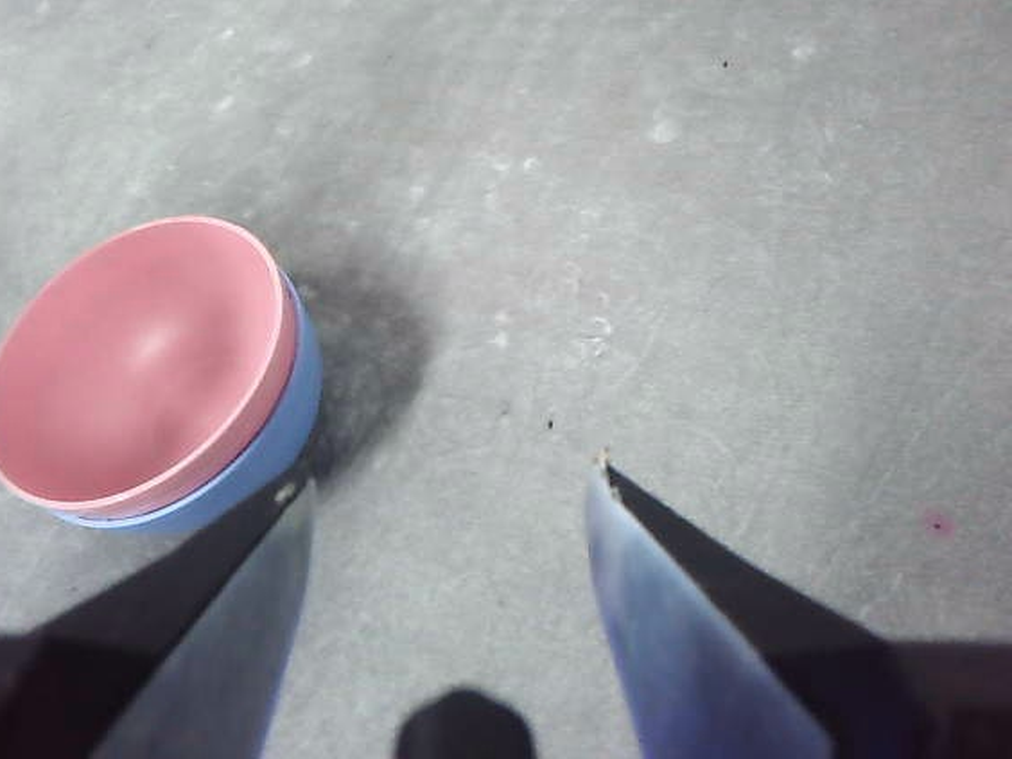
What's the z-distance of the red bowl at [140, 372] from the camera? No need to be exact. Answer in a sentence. Measured from the camera, the red bowl at [140, 372] is 43 centimeters away.
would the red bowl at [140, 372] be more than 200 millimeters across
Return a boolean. false
